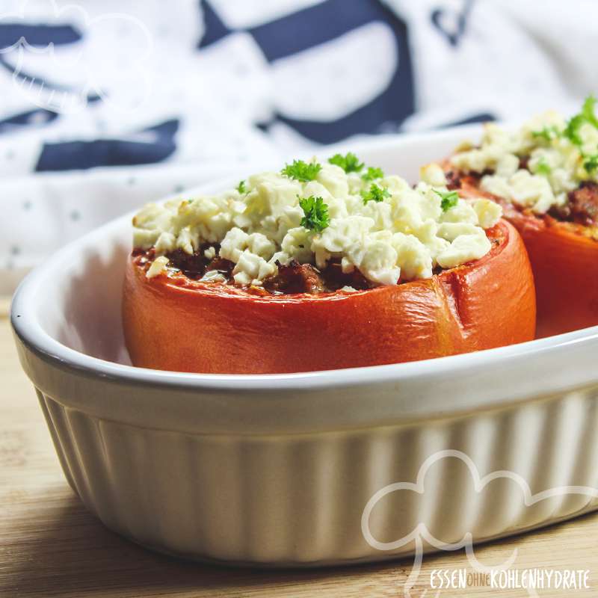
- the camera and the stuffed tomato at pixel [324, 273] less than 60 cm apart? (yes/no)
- Yes.
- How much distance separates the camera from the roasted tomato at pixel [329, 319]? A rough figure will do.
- About 31 cm.
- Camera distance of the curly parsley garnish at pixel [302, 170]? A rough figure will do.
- About 34 cm.
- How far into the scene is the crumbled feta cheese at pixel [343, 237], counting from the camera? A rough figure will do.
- About 32 cm.
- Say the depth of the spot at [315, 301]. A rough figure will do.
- About 31 cm.
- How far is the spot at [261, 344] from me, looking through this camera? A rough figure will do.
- About 31 cm.
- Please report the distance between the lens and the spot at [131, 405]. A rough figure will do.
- About 29 cm.
